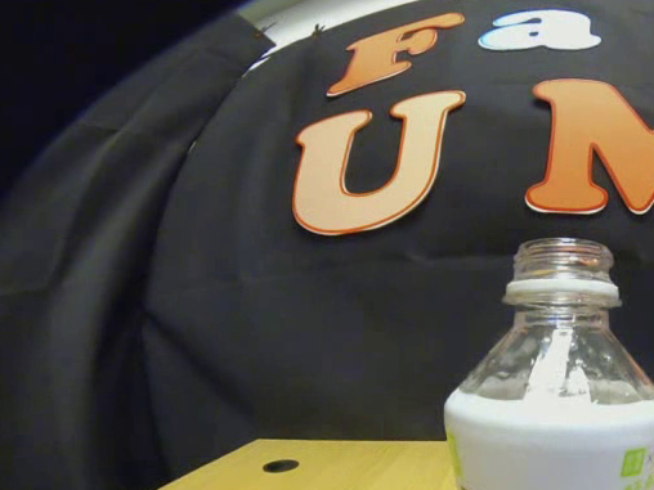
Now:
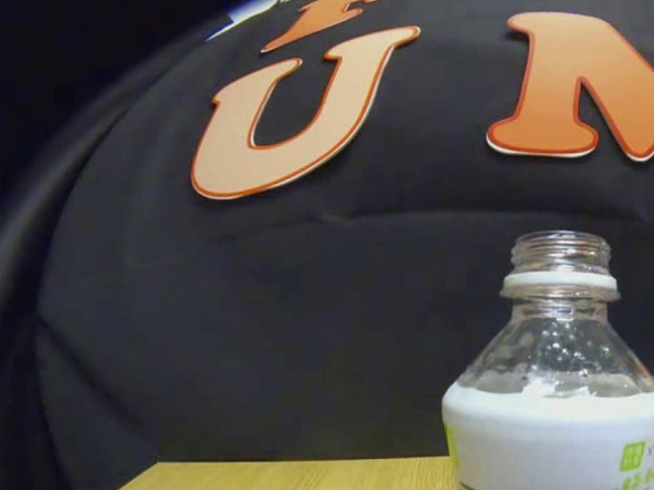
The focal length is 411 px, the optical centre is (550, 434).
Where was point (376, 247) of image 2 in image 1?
[441, 283]
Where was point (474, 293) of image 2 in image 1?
hidden
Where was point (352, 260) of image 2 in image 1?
[422, 292]
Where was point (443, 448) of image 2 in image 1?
hidden
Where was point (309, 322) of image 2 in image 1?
[388, 337]
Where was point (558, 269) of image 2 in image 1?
moved
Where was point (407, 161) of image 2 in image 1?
[462, 216]
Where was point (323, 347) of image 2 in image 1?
[399, 358]
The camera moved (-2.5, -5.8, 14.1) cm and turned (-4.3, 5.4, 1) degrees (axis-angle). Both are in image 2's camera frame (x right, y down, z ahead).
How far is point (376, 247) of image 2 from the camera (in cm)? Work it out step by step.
Same point in image 1: (441, 283)
Lens distortion: too large to triangulate
Depth by eye ≈ 39.4 cm
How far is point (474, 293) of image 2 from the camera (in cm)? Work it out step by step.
Same point in image 1: hidden, so can't triangulate
Depth by eye ≈ 44.2 cm
